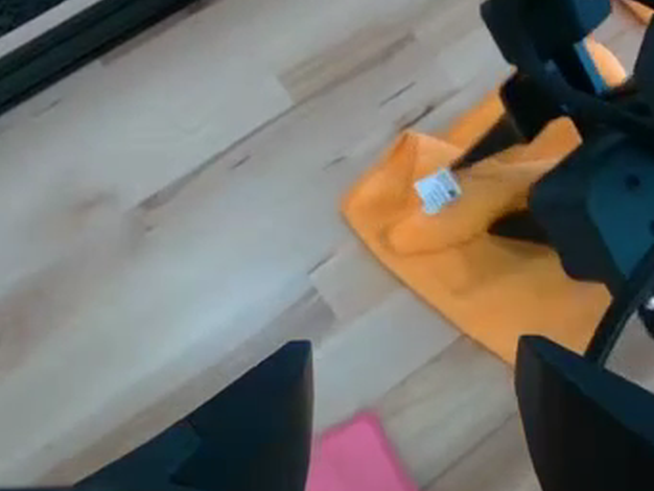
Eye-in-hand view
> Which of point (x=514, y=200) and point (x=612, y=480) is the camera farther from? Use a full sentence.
Of point (x=514, y=200) and point (x=612, y=480), the camera is farther from point (x=514, y=200).
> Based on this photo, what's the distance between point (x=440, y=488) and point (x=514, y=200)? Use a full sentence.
Measured point to point, point (x=440, y=488) and point (x=514, y=200) are 169 millimeters apart.
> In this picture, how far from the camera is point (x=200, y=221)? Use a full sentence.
The estimated depth of point (x=200, y=221) from the camera is 374 millimeters.
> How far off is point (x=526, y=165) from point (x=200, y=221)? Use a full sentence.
The actual distance between point (x=200, y=221) and point (x=526, y=165) is close to 196 millimeters.
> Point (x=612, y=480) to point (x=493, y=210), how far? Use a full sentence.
Measured point to point, point (x=612, y=480) and point (x=493, y=210) are 293 millimeters apart.
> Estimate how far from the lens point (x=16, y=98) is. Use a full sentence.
Along the camera's viewing axis, point (x=16, y=98) is 385 millimeters out.
